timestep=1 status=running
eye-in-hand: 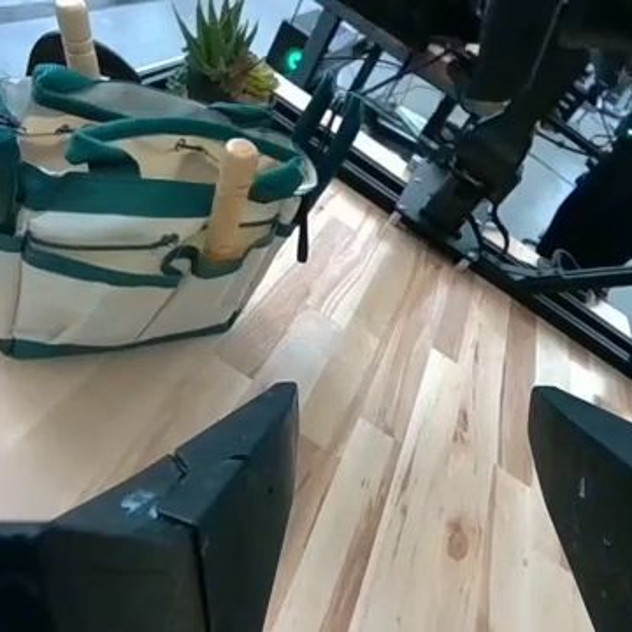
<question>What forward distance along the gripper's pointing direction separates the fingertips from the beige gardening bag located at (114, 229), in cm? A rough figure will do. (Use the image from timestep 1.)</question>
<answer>20</answer>
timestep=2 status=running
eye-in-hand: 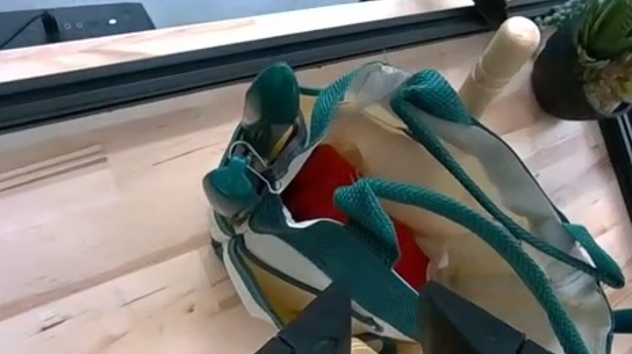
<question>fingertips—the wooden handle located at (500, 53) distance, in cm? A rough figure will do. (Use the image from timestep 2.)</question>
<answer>13</answer>
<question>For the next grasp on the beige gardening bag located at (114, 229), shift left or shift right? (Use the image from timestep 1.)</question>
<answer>left</answer>
